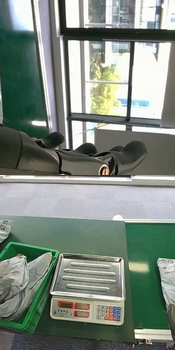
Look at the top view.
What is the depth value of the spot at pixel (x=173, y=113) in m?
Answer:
About 2.26 m.
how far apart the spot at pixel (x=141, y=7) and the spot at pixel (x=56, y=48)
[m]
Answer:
Looks like 1.02 m.
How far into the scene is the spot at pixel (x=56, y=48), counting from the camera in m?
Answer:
Looks like 2.43 m.
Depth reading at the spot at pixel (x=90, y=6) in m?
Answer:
The spot at pixel (x=90, y=6) sits about 2.48 m away.
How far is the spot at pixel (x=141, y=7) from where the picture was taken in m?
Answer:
That's 2.36 m.
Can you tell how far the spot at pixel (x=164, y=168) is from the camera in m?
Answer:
I'd estimate 2.45 m.
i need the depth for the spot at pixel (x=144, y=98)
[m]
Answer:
2.65 m from the camera.
